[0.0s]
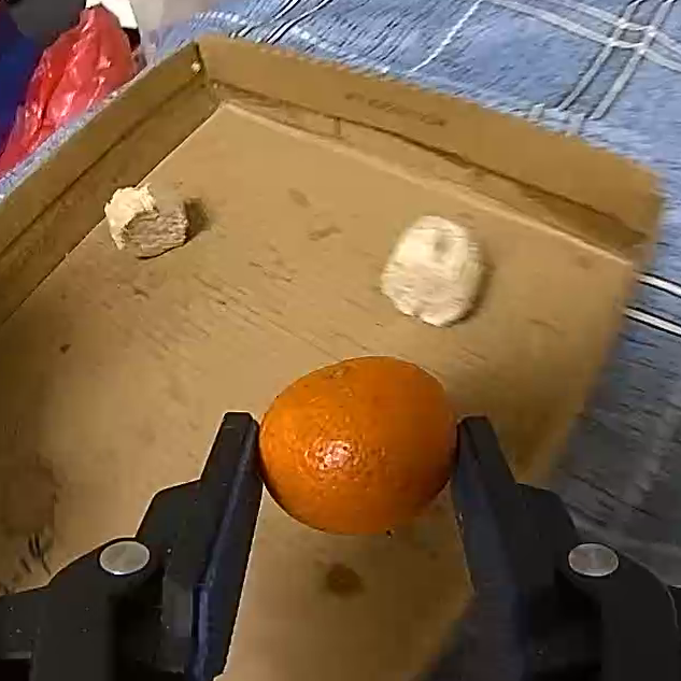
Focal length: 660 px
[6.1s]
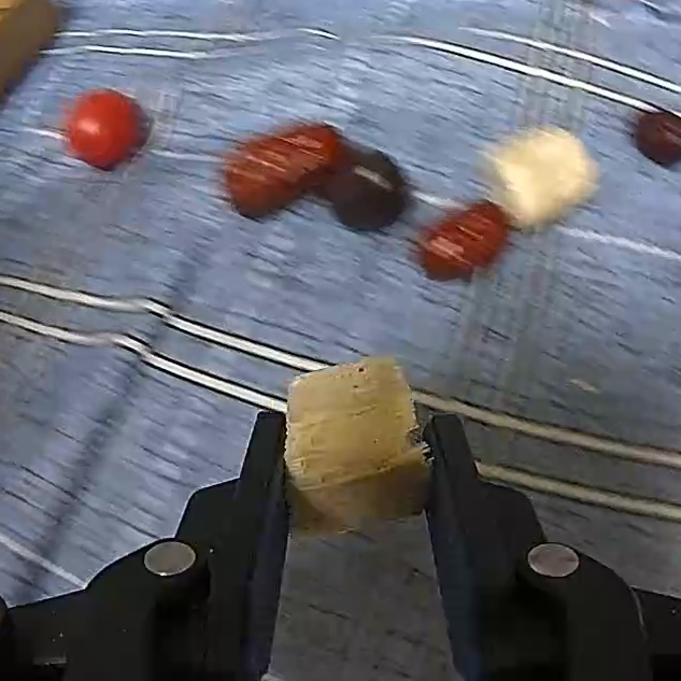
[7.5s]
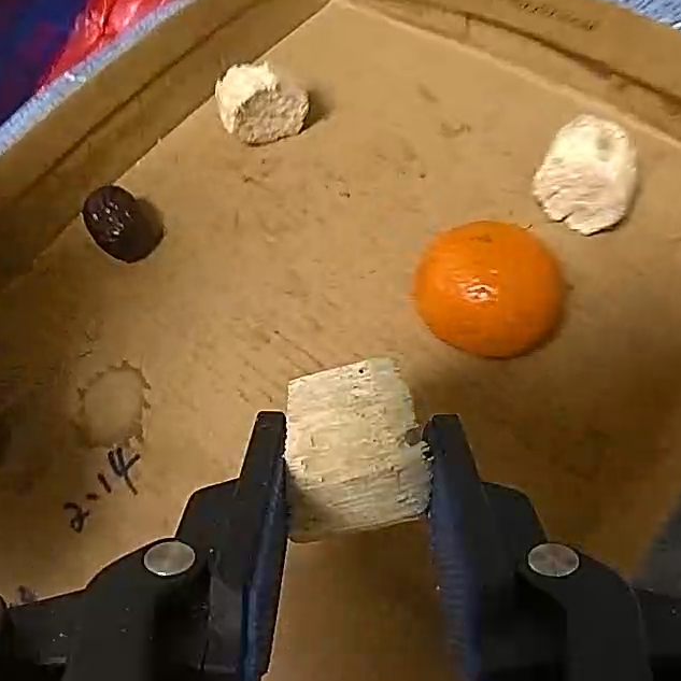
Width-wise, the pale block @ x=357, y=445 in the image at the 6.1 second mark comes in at 2.2 centimetres.
